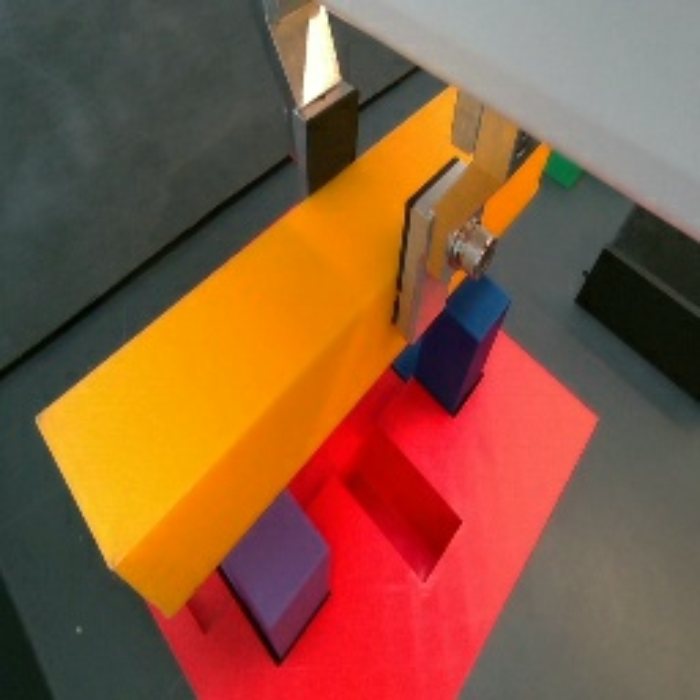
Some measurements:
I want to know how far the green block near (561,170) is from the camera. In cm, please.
43.3 cm
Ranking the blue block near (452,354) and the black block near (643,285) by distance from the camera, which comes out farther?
the black block
